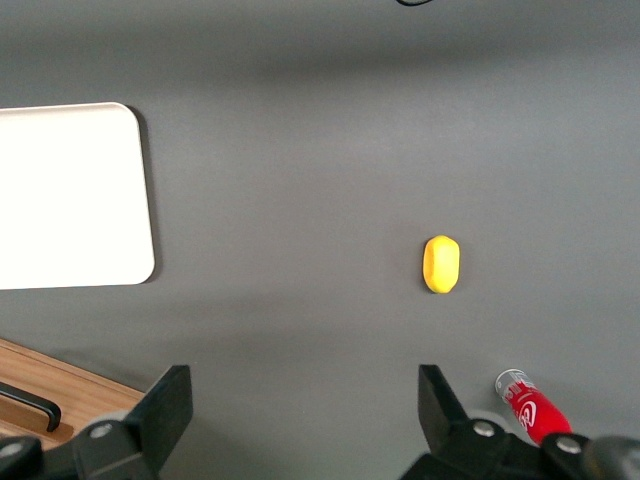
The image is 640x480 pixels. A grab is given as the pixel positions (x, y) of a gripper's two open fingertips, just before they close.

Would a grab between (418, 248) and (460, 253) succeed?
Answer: Yes

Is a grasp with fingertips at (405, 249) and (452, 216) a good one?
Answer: No

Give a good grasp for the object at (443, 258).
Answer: [[416, 262], [460, 263]]

